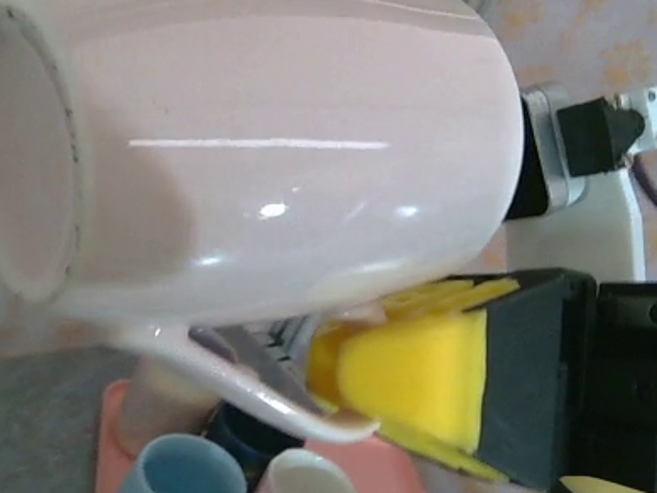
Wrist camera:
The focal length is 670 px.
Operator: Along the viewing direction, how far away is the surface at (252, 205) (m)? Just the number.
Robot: 0.116
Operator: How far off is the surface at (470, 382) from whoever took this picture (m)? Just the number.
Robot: 0.162
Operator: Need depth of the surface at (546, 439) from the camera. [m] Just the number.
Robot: 0.177
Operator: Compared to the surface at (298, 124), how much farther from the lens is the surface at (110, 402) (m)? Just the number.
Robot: 0.548
